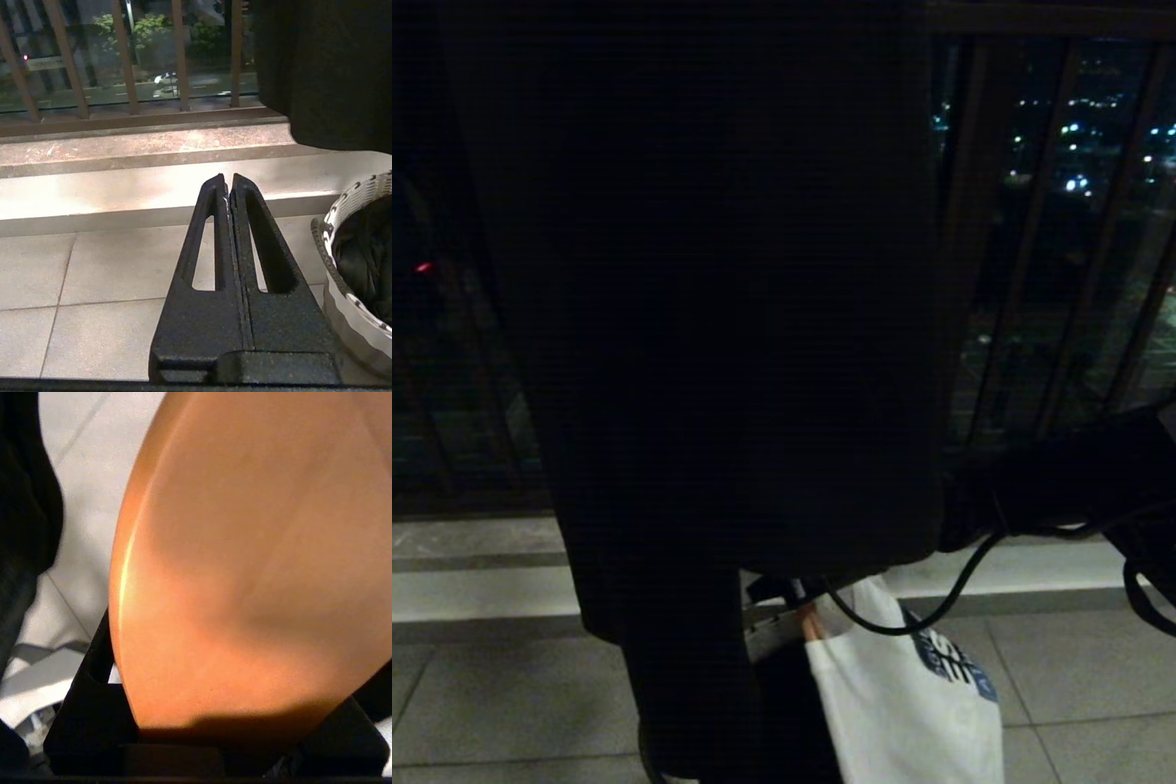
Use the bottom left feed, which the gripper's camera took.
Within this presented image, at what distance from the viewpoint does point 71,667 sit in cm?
56.5

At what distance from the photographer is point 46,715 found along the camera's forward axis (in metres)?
0.600

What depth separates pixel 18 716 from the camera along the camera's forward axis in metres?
0.599

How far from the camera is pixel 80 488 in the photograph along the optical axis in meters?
0.861

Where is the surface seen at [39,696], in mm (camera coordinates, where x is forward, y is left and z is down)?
(577, 266, 183)

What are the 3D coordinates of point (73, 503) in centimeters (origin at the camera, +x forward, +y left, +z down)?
(87.2, 31.1, -21.4)

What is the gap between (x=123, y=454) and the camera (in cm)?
79.8

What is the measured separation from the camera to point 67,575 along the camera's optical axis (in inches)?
35.04

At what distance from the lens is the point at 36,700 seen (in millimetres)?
580

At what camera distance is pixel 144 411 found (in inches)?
30.65

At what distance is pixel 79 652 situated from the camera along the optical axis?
58.3 centimetres

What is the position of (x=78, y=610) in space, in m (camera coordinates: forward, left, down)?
(0.880, 0.302, 0.057)
